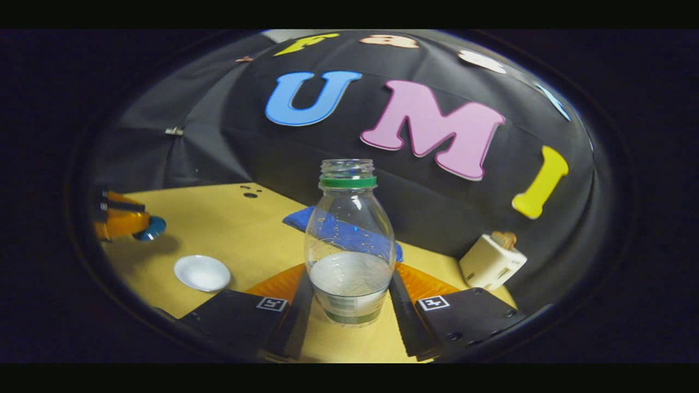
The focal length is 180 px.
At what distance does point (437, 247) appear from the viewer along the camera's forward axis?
1.874 ft

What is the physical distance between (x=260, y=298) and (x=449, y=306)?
9.6cm

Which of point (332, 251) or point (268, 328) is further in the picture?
point (332, 251)

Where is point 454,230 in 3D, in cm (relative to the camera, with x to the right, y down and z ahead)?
(36.5, 6.4, 52.6)

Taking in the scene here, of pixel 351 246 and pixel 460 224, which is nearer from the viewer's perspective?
pixel 351 246

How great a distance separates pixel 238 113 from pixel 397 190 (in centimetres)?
75.4

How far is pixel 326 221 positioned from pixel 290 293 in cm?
5.4

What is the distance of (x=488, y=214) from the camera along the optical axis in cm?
46.1

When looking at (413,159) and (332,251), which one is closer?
(332,251)

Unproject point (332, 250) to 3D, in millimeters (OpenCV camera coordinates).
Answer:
(-8, 24, 101)

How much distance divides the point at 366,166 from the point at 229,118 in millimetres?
838

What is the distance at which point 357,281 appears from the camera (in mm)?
101

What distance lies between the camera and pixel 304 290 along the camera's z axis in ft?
0.325

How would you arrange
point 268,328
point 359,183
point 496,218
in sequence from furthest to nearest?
point 496,218 → point 359,183 → point 268,328

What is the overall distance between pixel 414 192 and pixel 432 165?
0.380 feet

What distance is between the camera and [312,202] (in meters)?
0.667

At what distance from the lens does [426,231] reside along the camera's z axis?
0.561m

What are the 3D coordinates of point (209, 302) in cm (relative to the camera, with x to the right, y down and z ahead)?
(-7.1, 5.2, 6.0)

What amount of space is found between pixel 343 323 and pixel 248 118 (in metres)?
0.830

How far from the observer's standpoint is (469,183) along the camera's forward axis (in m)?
0.457

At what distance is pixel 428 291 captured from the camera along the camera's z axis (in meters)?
0.090

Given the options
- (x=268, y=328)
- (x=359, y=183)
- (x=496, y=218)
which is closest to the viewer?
(x=268, y=328)

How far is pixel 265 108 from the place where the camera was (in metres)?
0.560
